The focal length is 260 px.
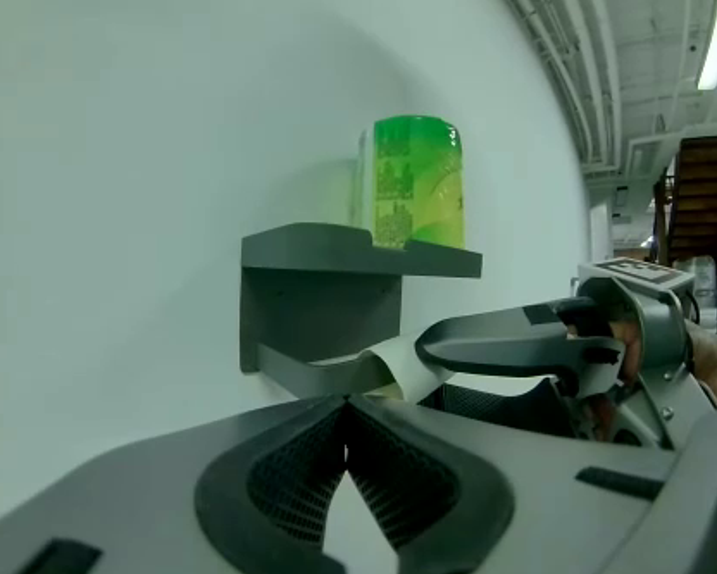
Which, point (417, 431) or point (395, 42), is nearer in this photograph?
point (417, 431)

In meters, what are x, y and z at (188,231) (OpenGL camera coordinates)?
(-0.112, 0.035, -0.150)

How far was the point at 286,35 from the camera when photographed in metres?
0.169

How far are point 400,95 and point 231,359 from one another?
1.081 ft

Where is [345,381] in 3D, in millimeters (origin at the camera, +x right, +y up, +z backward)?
(-7, -52, -139)

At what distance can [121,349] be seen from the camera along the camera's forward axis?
128 mm

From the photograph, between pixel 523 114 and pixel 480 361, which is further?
pixel 523 114

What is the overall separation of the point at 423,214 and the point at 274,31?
0.212 m

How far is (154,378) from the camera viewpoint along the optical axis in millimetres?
142

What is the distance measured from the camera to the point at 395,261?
0.135m

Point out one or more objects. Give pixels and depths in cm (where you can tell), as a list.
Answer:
- green roll (416, 180): 16.8 cm
- holder (316, 273)

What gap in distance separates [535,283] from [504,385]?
0.298 meters

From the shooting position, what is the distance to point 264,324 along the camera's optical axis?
0.619ft

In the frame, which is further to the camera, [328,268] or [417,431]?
[328,268]

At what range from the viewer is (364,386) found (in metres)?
0.140

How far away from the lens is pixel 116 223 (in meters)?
0.120

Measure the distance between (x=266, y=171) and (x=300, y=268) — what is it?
0.377ft

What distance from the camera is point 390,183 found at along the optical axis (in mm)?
173
